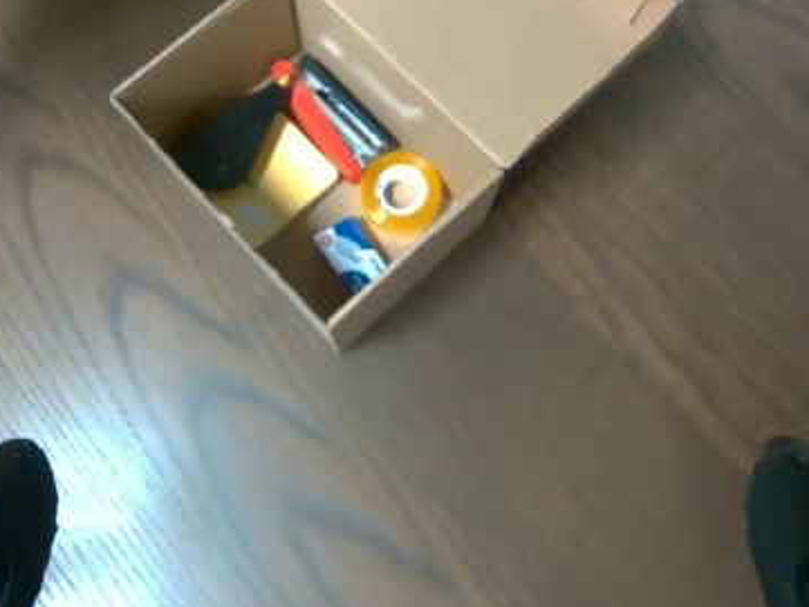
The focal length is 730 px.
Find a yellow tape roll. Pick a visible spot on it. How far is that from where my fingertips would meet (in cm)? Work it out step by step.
Where the fingertips would meet: at (388, 496), depth ≈ 9.5 cm
Yellow tape roll: at (404, 189), depth ≈ 50.1 cm
Forward = object depth − fingertip depth = 50.1 − 9.5 = 40.6 cm
Right of the fingertips ≈ 1.1 cm
Down from the fingertips ≈ -6.2 cm
Total distance = √(forward² + right² + down²) = √(40.6² + 1.1² + (-6.2)²) = 41.1 cm
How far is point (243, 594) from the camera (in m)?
0.44
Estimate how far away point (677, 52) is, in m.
0.55
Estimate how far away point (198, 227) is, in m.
0.50
